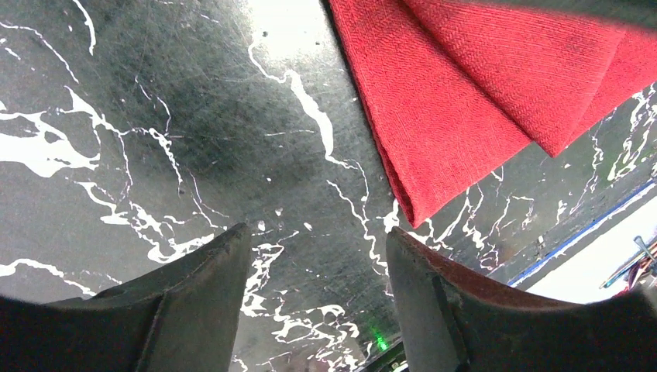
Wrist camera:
How far left/right must the TCP travel to sit in line with the red cloth at pixel x=484, y=77?
8.2cm right.
Given the gripper's current pointing direction, how far ahead of the fingertips is the red cloth at pixel x=484, y=77?
Roughly 6.4cm.
